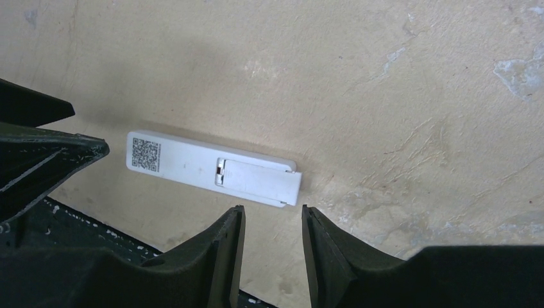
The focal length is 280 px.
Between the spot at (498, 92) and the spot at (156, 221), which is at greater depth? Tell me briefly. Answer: I think the spot at (156, 221).
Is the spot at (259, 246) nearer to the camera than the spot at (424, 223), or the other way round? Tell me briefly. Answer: The spot at (424, 223), it seems.
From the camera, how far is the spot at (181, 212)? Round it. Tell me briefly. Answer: The camera is 0.27 m from the spot at (181, 212).
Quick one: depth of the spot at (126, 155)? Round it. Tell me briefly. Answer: The depth is 0.24 m.
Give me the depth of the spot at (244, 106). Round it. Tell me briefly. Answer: Its depth is about 0.23 m.
